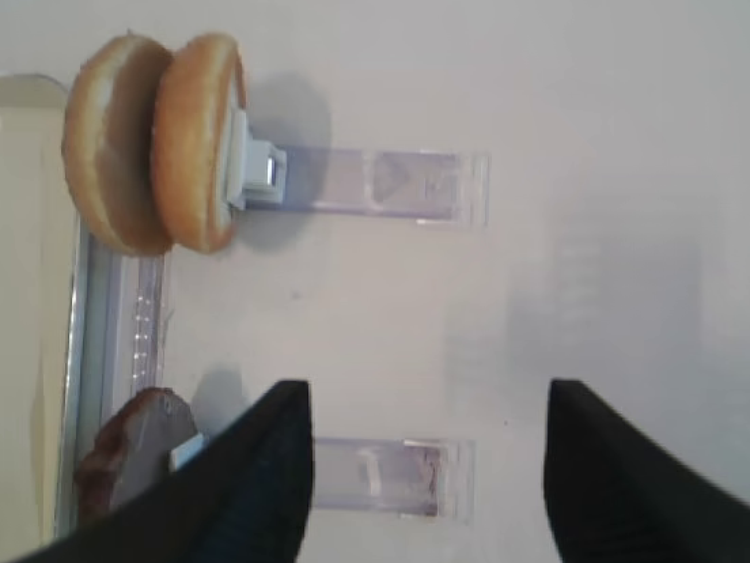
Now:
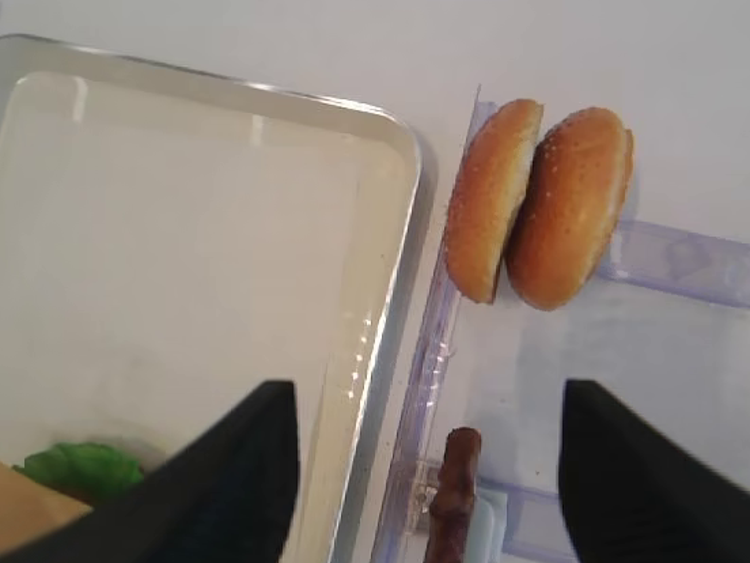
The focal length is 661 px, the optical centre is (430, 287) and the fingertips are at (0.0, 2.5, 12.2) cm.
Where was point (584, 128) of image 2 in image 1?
[182, 56]
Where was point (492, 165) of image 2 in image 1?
[77, 109]
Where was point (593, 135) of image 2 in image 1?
[186, 62]
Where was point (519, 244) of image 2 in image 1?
[150, 188]
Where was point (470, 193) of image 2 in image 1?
[65, 143]
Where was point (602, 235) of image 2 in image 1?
[205, 164]
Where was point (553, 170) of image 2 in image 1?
[156, 105]
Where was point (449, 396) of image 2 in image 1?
[172, 360]
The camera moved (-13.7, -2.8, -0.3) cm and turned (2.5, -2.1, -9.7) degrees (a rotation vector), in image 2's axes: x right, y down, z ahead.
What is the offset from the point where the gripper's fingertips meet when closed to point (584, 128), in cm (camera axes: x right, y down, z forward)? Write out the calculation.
Same point in image 1: (182, 56)
Lens distortion: small
Corrected for the turn = (182, 56) rotated by (-2.5, 2.1, 9.7) degrees = (251, 55)
Disparity in x = 251 - 584 = -333 px
Pixels from centre = 251 - 430 = -179 px
Depth = (focal length * move right - pixels from centre * move ahead) / disparity = (661 * (-13.7) - (-179) * (-0.3)) / (-333) = (-9055.7 - 53.7) / (-333) = -9109.4 / (-333) = 27.4 cm
Right of the camera = (x - centre x) * depth / focal length = (584 - 430) * 27.4 / 661 = 6.4 cm
Down from the camera = (y - centre y) * depth / focal length = (128 - 287) * 27.4 / 661 = -6.6 cm
Offset = (right, down, depth) - fingertips = (6.4, -6.6, 27.4) - (0.0, 2.5, 12.2) = (6.4, -9.1, 15.2) cm
Is that point where the fingertips would close? no
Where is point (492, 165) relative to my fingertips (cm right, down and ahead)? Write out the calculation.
Same point in image 1: (77, 109)
Lens distortion: small
Corrected for the turn = (77, 109) rotated by (-2.5, 2.1, 9.7) degrees = (143, 89)
Disparity in x = 143 - 492 = -349 px
Pixels from centre = 143 - 430 = -287 px
Depth = (focal length * move right - pixels from centre * move ahead) / disparity = (661 * (-13.7) - (-287) * (-0.3)) / (-349) = (-9055.7 - 86.1) / (-349) = -9141.8 / (-349) = 26.2 cm
Right of the camera = (x - centre x) * depth / focal length = (492 - 430) * 26.2 / 661 = 2.5 cm
Down from the camera = (y - centre y) * depth / focal length = (165 - 287) * 26.2 / 661 = -4.8 cm
Offset = (right, down, depth) - fingertips = (2.5, -4.8, 26.2) - (0.0, 2.5, 12.2) = (2.5, -7.3, 14.0) cm
Is that point where the fingertips would close? no
